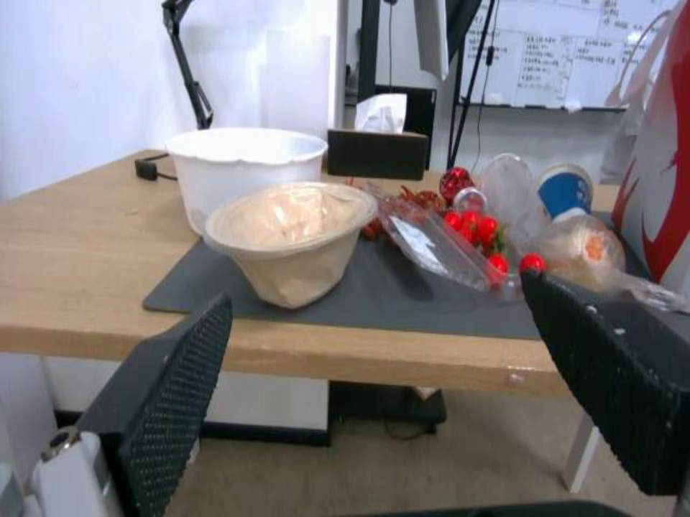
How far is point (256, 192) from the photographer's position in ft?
1.26

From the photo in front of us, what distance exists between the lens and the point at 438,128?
265.7 centimetres

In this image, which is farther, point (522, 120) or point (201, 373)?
point (522, 120)

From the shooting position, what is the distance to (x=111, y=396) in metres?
0.07

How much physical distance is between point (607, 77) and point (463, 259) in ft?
9.22

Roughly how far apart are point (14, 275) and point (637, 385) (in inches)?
19.29

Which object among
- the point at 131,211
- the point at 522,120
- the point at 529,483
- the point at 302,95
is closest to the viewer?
the point at 131,211

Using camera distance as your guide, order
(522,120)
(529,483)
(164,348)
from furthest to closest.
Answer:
1. (522,120)
2. (529,483)
3. (164,348)

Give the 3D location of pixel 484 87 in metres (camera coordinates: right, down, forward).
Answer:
(0.944, -0.909, 2.372)

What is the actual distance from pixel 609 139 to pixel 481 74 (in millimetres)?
1217

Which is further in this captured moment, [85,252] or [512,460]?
[512,460]

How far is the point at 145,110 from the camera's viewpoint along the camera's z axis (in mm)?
838

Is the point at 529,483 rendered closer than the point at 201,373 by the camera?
No

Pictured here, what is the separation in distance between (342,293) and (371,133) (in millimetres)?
442

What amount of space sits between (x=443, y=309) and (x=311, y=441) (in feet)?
2.94

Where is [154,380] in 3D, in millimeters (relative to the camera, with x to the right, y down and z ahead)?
(-42, 19, 76)

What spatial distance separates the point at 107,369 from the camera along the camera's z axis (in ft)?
3.56

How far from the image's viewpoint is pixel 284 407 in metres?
1.09

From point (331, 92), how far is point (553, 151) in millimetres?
2629

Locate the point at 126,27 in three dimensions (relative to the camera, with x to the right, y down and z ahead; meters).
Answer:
(-0.501, -0.407, 0.784)

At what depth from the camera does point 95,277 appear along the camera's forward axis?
0.36m

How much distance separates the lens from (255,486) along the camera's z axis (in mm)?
1011

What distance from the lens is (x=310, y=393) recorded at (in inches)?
42.46
